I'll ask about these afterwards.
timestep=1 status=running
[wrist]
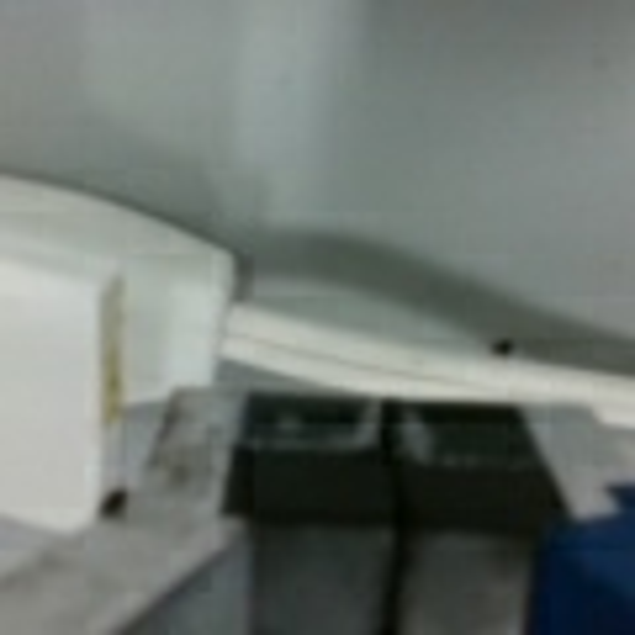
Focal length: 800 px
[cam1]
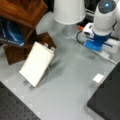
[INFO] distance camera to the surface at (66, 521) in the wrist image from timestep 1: 7.9 centimeters
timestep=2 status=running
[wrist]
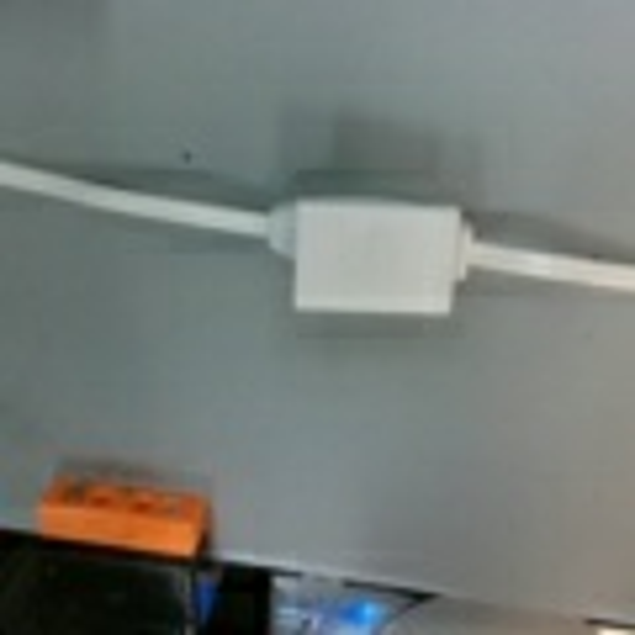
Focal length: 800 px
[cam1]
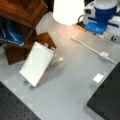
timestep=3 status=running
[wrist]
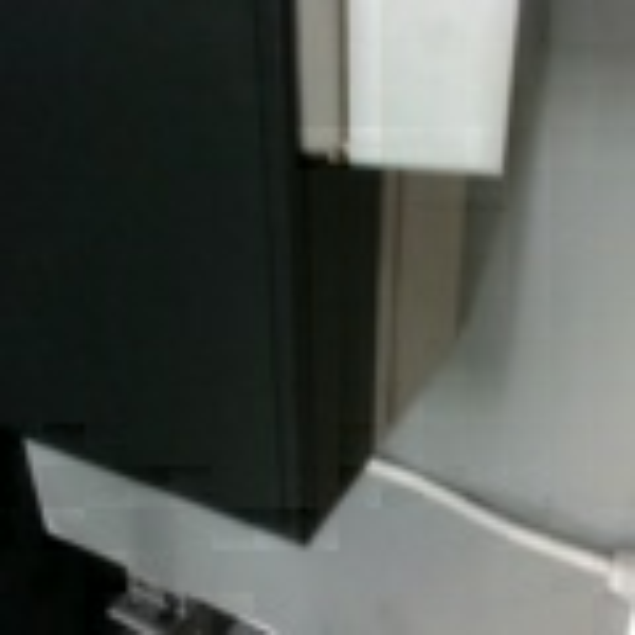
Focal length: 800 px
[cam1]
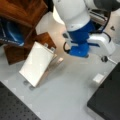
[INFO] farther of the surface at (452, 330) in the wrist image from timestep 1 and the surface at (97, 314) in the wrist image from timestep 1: the surface at (452, 330) in the wrist image from timestep 1
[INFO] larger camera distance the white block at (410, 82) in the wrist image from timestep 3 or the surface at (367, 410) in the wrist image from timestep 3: the surface at (367, 410) in the wrist image from timestep 3
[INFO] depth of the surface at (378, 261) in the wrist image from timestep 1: 9.4 centimeters
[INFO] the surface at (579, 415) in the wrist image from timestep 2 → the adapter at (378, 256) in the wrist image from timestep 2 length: 9.0 centimeters
